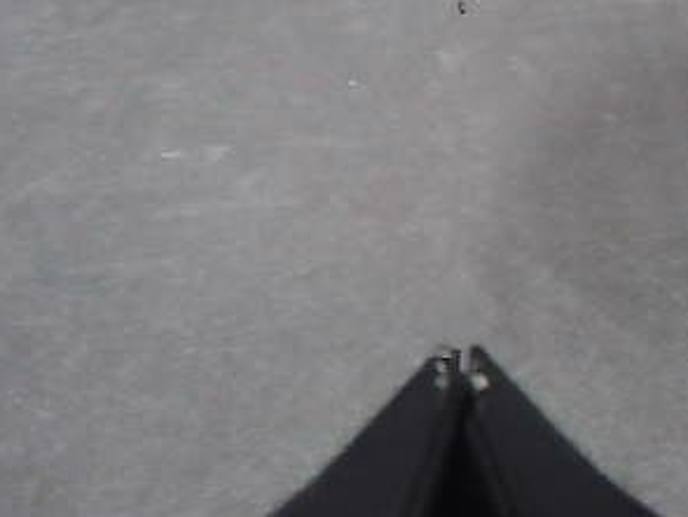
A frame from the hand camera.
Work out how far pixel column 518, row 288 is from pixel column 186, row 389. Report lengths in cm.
10.4 cm.
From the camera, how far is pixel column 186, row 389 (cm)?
31.6 cm.
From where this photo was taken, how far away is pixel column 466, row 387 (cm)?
11.8 cm.
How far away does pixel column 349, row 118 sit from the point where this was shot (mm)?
429 mm.
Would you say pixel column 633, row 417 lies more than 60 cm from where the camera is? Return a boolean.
False
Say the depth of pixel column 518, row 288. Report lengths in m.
0.331 m.
